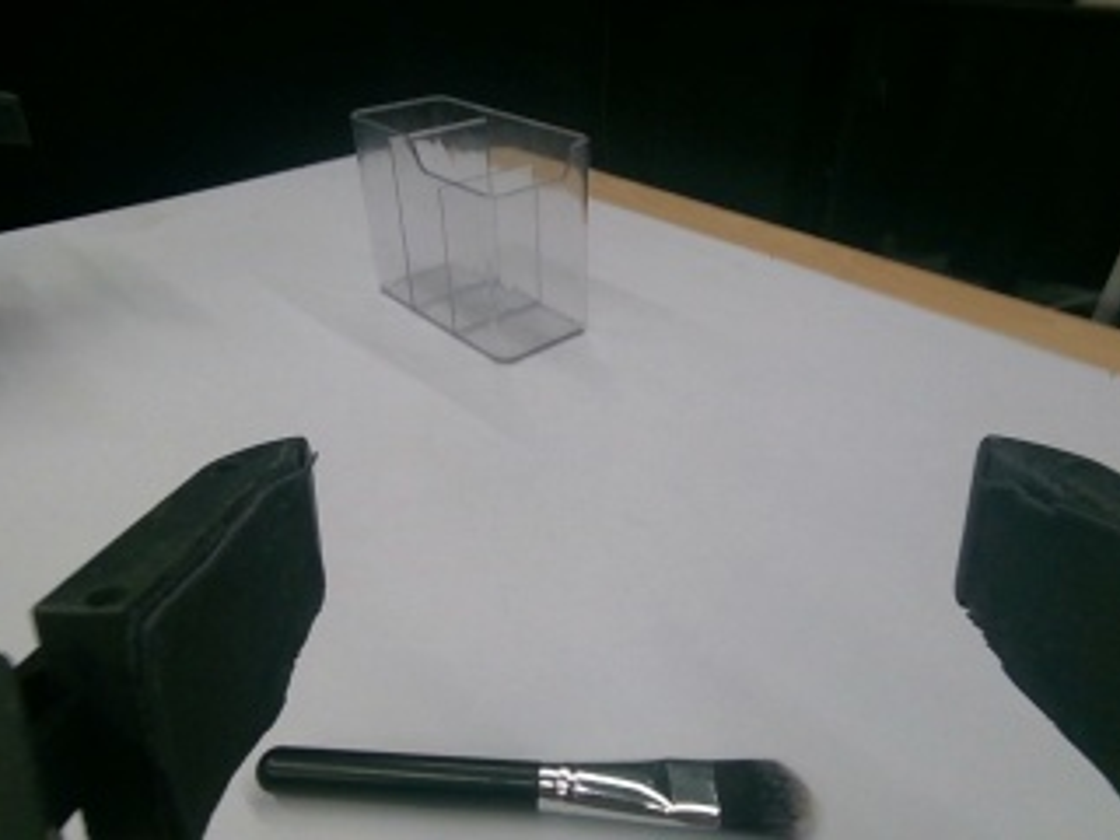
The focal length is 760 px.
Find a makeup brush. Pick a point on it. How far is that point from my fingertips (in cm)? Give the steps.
Where the fingertips would meet: pixel (629, 464), depth ~ 11.2 cm
Makeup brush: pixel (743, 796), depth ~ 19.2 cm
Forward = object depth - fingertip depth = 19.2 - 11.2 = 8.0 cm
Right of the fingertips ~ 3.5 cm
Down from the fingertips ~ 8.9 cm
Straight-line distance = sqrt(forward**2 + right**2 + down**2) = sqrt(8.0**2 + 3.5**2 + 8.9**2) = 12.5 cm
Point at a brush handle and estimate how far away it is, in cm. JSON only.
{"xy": [491, 782], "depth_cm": 19.4}
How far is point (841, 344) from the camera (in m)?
0.404
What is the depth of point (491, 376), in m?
0.377
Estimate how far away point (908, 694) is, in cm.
22.6
